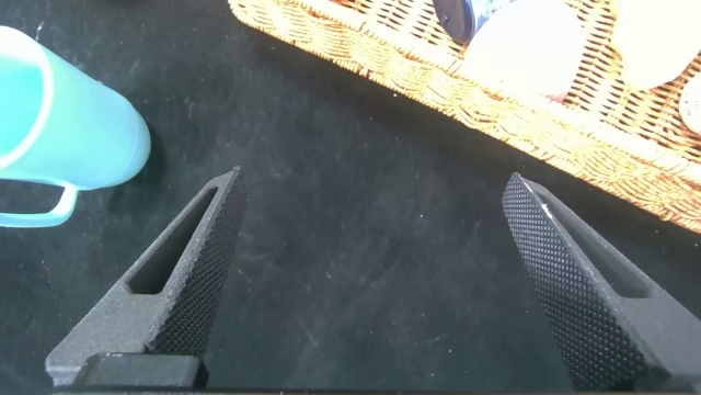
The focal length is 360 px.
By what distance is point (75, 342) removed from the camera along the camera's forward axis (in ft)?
0.22

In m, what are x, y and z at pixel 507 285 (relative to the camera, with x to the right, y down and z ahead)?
(0.107, 0.057, 0.238)

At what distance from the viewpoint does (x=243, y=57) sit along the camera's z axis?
10.86 inches

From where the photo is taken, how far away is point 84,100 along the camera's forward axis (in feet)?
0.67

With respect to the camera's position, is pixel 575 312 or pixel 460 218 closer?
pixel 575 312

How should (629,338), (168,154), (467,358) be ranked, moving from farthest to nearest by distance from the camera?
(168,154)
(467,358)
(629,338)

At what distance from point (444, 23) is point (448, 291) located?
18.6 centimetres

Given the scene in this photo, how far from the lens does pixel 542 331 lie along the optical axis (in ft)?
0.76

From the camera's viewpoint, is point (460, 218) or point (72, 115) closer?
point (72, 115)

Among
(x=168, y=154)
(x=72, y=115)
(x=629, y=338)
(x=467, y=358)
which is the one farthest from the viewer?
(x=168, y=154)

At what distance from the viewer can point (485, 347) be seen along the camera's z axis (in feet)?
0.77

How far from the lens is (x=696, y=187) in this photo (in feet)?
0.60

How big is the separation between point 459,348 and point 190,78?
0.920 ft

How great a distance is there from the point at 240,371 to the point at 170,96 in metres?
0.21

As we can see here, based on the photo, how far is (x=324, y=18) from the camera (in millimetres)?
210

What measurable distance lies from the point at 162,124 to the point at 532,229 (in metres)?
0.27

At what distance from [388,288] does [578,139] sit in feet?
0.48

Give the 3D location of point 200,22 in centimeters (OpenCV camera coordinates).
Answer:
(-11.8, -14.3, 28.3)

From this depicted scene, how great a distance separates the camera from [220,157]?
268mm

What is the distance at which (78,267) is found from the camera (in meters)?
0.27

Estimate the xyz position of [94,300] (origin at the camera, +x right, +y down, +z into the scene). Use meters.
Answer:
(-0.189, 0.074, 0.263)

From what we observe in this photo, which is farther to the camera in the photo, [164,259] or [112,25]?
[112,25]

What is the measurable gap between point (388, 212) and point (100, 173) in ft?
0.64
